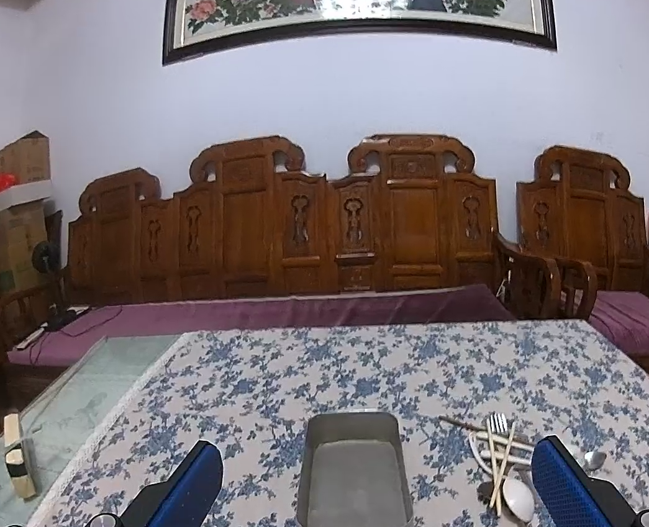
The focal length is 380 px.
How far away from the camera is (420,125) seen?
152.3cm

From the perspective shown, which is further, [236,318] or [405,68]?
[405,68]

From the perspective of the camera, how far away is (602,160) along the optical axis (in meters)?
1.388

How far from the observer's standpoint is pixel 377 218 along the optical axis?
155.2 centimetres

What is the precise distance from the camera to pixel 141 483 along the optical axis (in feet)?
1.434

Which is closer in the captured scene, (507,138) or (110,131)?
(507,138)

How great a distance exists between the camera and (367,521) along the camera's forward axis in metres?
0.359

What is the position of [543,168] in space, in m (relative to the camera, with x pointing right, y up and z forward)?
(0.933, 0.460, 1.451)

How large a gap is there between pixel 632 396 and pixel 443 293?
93.4 cm

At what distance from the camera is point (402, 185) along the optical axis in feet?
5.059

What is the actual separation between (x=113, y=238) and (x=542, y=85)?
6.989 feet

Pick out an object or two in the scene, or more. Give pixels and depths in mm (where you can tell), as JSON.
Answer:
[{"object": "empty grey metal tray", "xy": [357, 488], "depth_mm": 415}, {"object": "carved wooden sofa", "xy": [317, 249], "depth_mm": 1578}, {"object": "small block", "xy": [17, 459]}]

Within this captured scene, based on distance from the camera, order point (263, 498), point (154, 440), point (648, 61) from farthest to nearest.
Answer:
point (648, 61), point (154, 440), point (263, 498)

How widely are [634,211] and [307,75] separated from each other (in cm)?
162.5

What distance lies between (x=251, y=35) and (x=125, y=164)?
0.857m

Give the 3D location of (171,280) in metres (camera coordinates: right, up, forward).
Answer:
(-0.702, -0.056, 1.657)

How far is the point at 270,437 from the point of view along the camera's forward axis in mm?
532

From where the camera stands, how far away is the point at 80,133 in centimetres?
171.1
